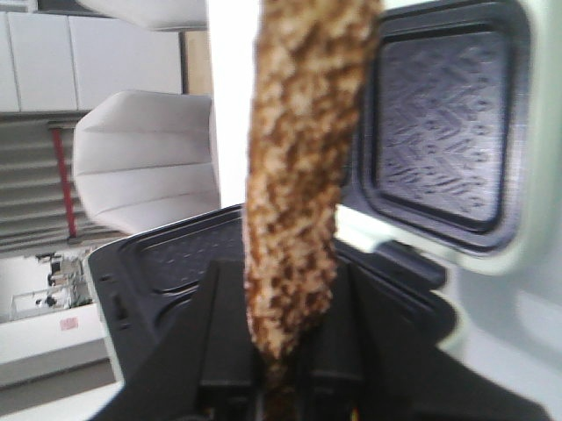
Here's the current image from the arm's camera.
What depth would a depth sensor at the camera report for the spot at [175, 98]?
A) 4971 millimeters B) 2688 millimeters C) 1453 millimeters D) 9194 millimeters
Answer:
C) 1453 millimeters
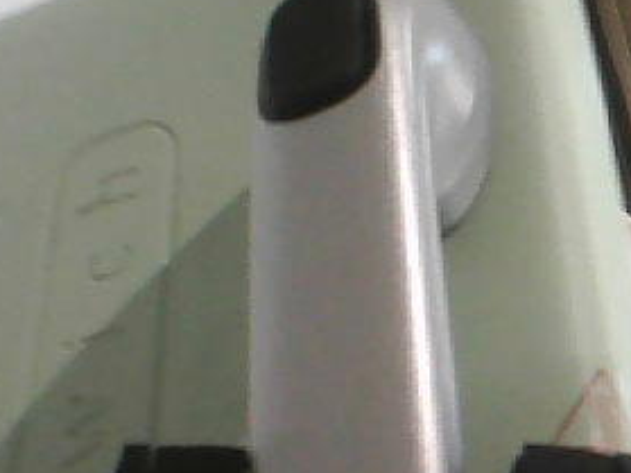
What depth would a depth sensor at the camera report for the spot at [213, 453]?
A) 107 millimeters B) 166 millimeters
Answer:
A) 107 millimeters
